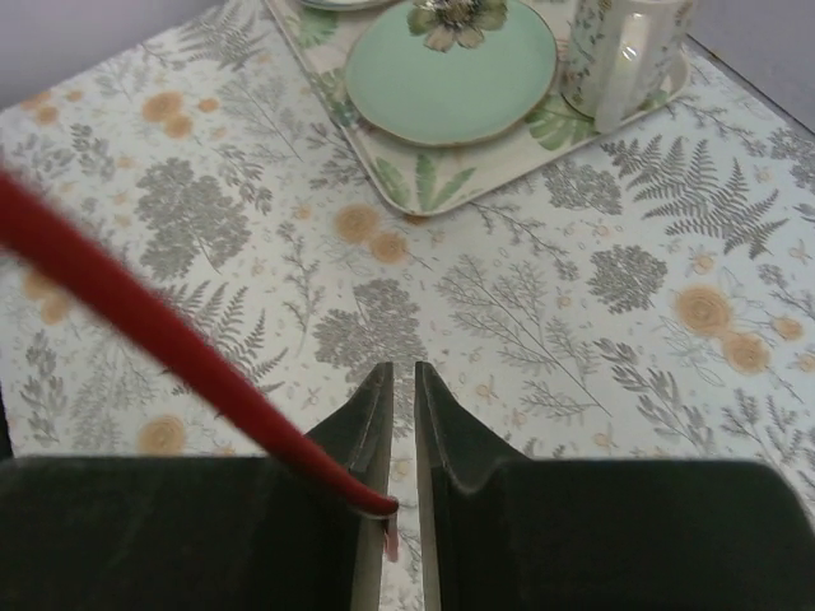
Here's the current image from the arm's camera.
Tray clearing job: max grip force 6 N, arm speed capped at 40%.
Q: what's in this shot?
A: Dark gripper jaws and a blurry red rod-like thing over a floral-patterned surface, with a leaf-print tray holding a mint-green plate and a floral mug at the top.
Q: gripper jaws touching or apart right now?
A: Slightly apart
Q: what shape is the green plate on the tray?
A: It's round.
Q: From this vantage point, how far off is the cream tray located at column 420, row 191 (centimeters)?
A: 44.5
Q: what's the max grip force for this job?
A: 6 N
